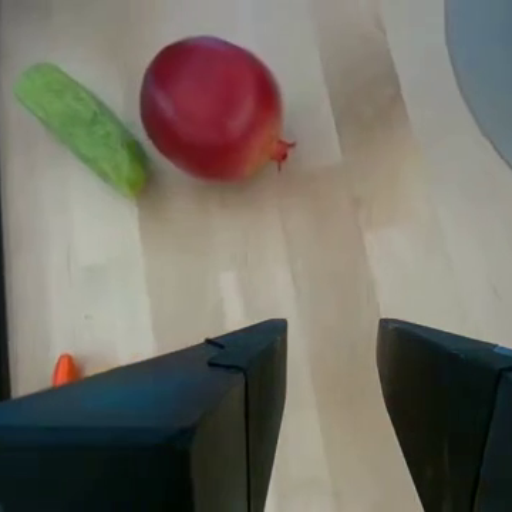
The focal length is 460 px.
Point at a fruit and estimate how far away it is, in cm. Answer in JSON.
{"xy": [212, 108], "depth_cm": 24.6}
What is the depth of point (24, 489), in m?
0.037
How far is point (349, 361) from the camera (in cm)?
26.9
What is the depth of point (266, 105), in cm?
25.5
